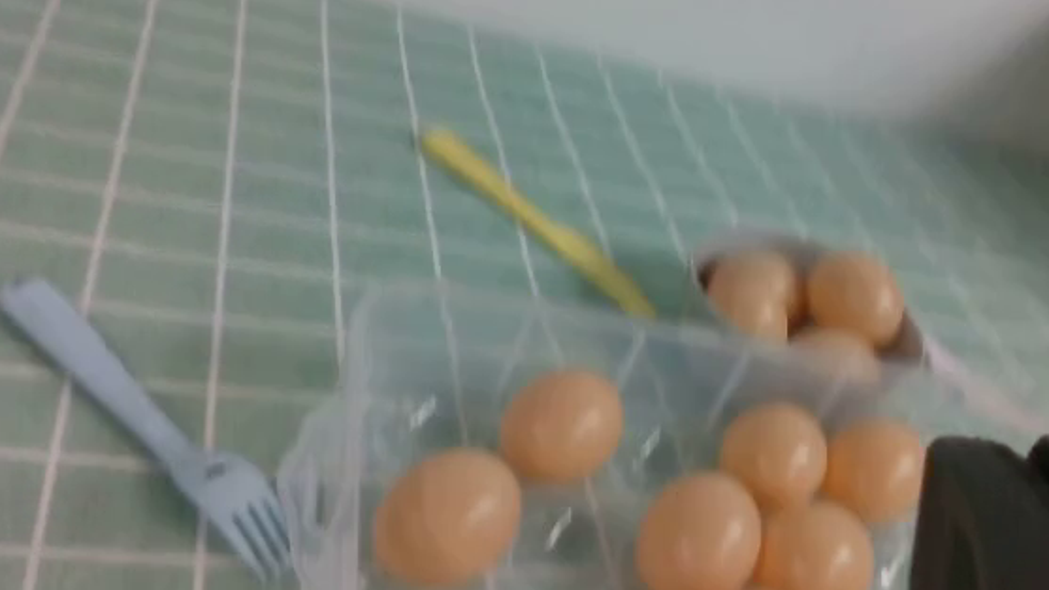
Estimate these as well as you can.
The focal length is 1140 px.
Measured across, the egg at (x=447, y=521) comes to forty-five millimetres.
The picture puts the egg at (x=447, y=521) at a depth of three hundred fifty-one millimetres.
